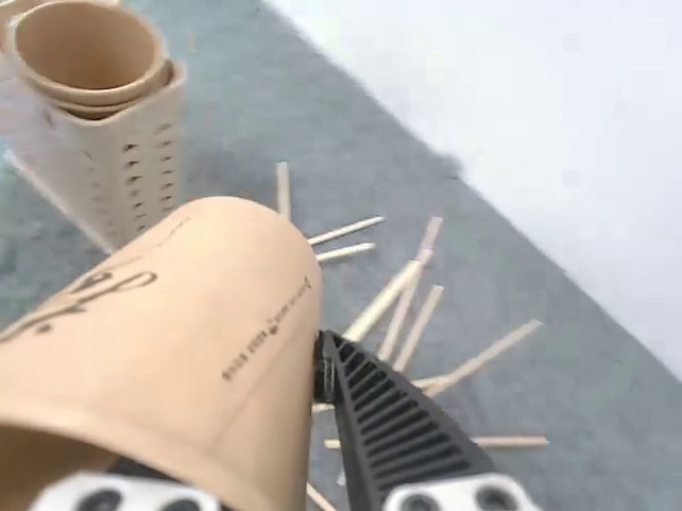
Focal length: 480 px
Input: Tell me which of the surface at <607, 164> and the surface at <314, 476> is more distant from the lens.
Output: surface at <607, 164>
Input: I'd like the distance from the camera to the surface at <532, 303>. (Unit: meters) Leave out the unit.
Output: 0.485
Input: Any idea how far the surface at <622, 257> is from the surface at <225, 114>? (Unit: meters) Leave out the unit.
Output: 0.415
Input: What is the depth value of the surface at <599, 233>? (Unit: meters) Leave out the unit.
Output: 0.464
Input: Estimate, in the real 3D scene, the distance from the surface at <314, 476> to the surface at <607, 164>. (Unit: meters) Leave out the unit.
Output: 0.356
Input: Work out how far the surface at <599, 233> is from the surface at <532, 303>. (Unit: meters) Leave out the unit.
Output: 0.092
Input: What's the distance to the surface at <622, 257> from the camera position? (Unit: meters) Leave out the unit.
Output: 0.461
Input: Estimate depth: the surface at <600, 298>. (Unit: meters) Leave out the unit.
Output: 0.502
